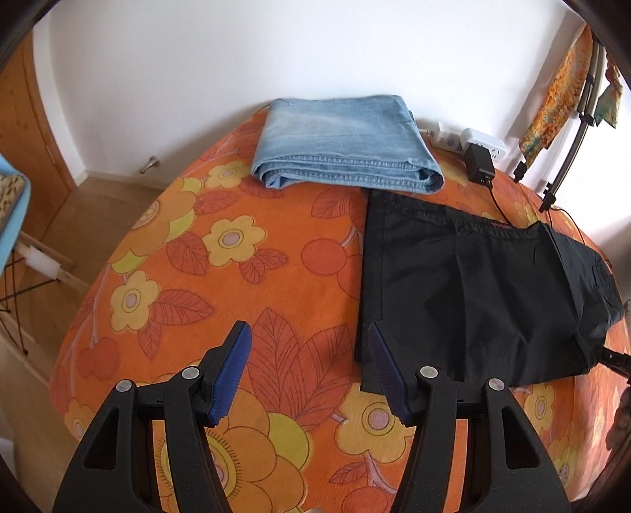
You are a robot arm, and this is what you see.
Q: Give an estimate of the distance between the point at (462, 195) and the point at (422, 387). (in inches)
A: 12.3
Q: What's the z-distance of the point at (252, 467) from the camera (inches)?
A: 4.1
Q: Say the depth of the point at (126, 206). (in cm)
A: 71.5
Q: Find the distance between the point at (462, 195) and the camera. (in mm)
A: 285
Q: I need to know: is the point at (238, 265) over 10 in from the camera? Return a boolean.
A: false
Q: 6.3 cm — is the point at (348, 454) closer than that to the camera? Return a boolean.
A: false
